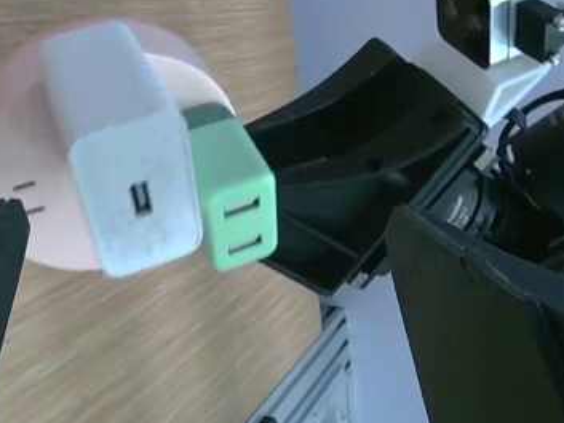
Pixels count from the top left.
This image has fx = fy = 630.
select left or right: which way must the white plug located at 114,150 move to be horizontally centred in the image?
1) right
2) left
1
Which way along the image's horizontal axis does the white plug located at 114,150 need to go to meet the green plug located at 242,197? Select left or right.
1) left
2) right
2
